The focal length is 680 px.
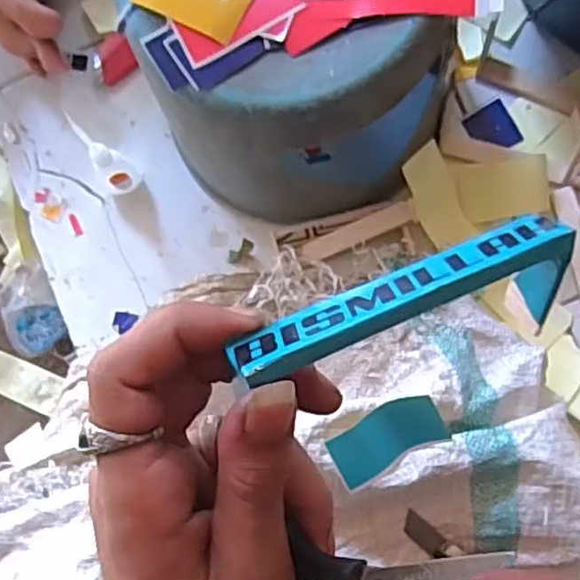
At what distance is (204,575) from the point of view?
0.645ft

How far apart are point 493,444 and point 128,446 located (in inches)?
12.94

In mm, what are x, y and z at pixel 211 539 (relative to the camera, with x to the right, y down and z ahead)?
(-24, 78, 202)

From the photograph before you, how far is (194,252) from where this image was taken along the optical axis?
0.624 metres

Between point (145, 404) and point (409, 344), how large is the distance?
329 millimetres

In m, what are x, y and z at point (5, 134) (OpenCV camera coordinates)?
(-0.263, -0.136, 0.686)

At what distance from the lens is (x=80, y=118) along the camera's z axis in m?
0.669

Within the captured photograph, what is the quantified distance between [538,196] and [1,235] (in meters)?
0.551

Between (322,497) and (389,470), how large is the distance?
22.8 cm

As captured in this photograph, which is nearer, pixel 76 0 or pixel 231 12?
pixel 231 12

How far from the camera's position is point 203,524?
0.655ft

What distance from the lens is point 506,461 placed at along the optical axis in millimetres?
454

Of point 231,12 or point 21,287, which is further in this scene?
point 21,287

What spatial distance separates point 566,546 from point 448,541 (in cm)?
8.5

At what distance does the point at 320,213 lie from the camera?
59.4 centimetres

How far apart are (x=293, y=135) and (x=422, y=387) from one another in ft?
0.633

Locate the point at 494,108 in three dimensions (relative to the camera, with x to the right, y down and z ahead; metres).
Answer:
(0.178, -0.148, 0.616)

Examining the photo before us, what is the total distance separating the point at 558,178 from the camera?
585 millimetres

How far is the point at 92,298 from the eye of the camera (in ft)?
2.065

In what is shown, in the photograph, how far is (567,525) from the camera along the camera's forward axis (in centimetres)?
46.0
